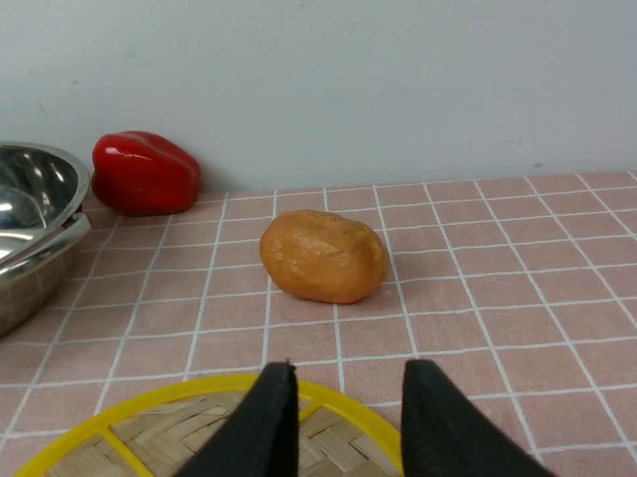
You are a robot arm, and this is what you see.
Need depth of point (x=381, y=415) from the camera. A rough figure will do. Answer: Its depth is about 12 inches.
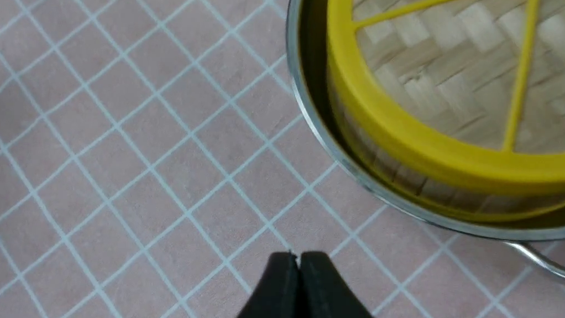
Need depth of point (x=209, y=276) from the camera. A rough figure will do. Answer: Its depth is about 13 inches.
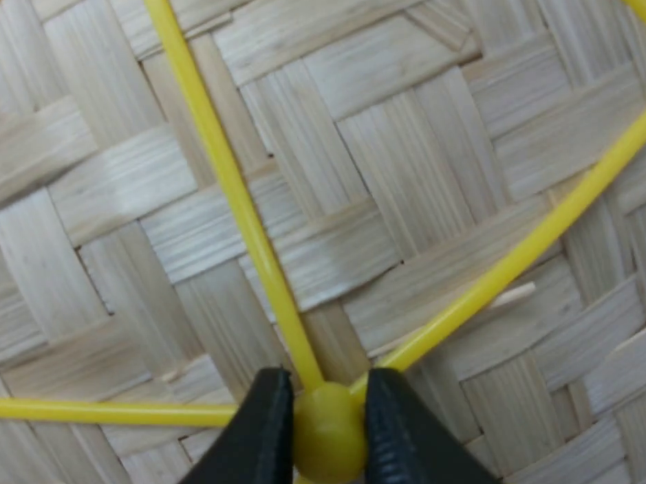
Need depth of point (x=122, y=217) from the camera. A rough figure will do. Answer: Its depth is about 5 inches.
